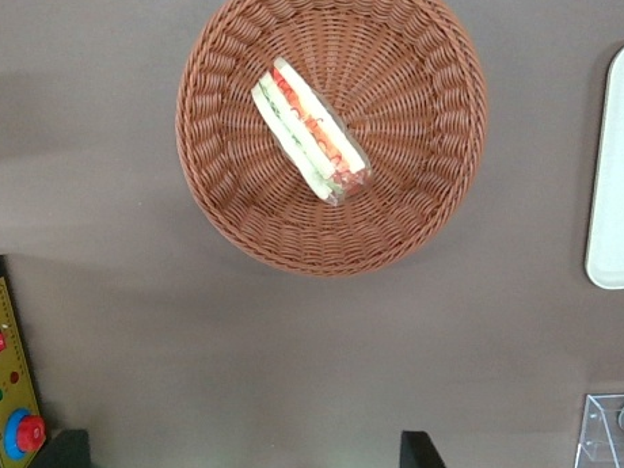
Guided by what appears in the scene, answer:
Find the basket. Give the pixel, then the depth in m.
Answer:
(219, 141), 0.544 m

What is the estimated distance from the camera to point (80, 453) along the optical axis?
13.6 cm

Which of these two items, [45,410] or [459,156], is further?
[45,410]

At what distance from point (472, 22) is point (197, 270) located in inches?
15.25

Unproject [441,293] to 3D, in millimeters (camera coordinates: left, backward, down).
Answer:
(-150, -616, 70)

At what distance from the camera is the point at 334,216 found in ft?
1.89

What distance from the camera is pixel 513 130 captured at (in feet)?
1.85

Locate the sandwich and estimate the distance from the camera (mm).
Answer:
[312, 128], 467 mm

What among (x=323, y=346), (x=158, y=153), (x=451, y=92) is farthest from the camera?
(x=323, y=346)

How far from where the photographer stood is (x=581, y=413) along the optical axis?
26.29 inches

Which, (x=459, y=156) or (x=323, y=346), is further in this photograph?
(x=323, y=346)

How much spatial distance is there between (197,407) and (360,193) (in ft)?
1.13

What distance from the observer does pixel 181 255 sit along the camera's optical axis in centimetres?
59.8

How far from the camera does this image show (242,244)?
0.54 metres

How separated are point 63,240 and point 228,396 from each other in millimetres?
276

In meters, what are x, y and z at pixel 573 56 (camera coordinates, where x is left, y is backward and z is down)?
(-0.258, -0.543, -0.175)

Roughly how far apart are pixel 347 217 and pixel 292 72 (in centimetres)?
16.4

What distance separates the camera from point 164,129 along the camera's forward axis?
55.7cm

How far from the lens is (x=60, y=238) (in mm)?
589
